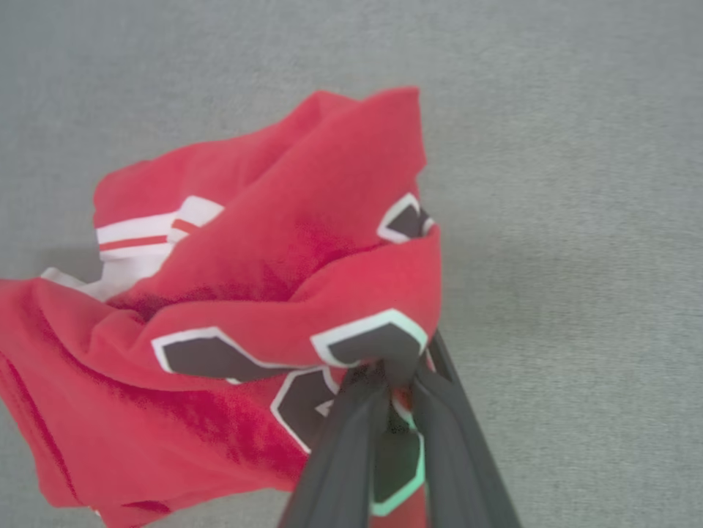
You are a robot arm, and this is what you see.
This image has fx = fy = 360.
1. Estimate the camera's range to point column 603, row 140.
It's about 8.4 inches away.
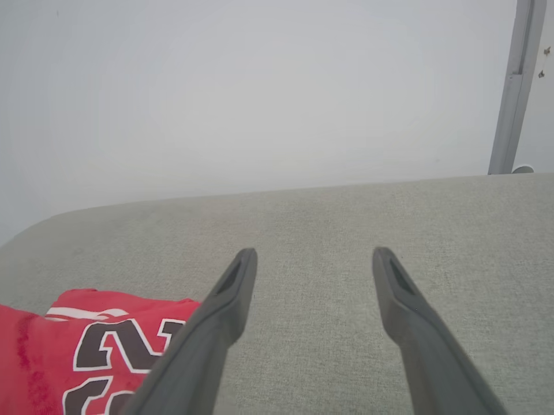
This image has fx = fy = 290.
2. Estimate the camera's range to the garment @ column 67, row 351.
It's about 9.1 inches away.
